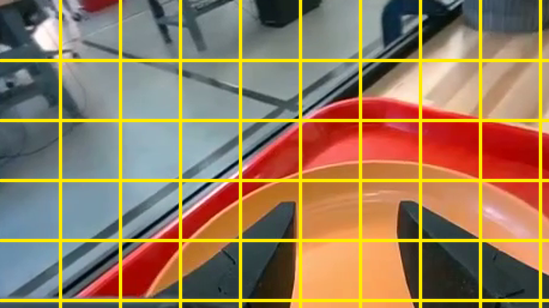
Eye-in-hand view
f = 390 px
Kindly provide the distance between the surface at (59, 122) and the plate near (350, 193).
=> The distance is about 3.0 m.
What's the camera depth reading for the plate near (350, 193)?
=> It's about 0.3 m away.
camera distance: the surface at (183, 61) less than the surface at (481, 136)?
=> no
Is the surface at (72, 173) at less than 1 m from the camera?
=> no
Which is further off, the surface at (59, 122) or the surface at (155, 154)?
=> The surface at (59, 122) is farther.
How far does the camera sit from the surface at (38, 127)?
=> The depth is 2.8 m.
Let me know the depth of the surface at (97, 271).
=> 0.3 m, roughly.
